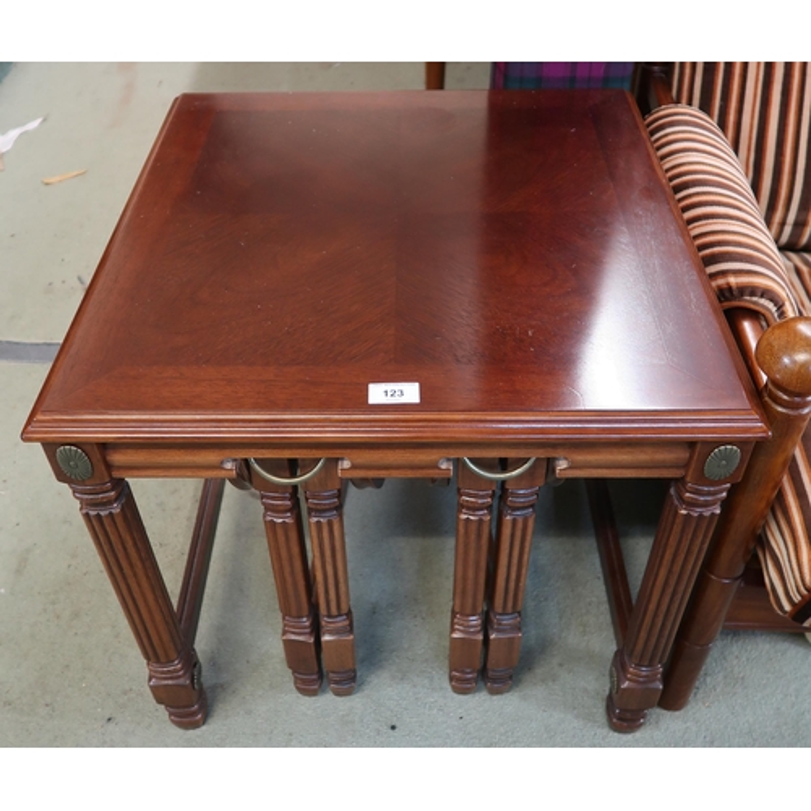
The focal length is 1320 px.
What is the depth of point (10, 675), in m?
1.33
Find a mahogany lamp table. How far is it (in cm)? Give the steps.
Location: (399, 357)
Endpoints: (49, 377), (730, 338)
Span in the image = √((730 - 49)² + (377 - 338)²) = 682 px
Real span ≈ 58.1 cm
Depth = focal length × real span / span in the image = 1320 × 58.1 / 682 = 112.5 cm
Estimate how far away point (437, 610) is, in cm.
138.3
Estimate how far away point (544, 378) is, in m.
1.04
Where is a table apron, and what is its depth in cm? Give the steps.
Location: (411, 459)
Endpoints: (109, 459), (688, 459)
Span in the image = 688 - 109 = 579 px
Real span ≈ 46.1 cm
Depth = focal length × real span / span in the image = 1320 × 46.1 / 579 = 105.1 cm
